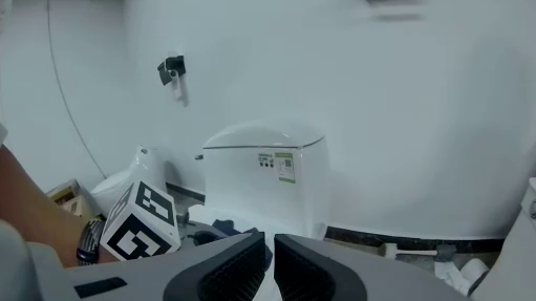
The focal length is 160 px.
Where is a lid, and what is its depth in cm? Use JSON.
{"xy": [287, 134], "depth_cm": 34.2}
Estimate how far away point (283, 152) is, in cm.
35.0
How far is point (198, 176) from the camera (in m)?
1.183
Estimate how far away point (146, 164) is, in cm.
101.5
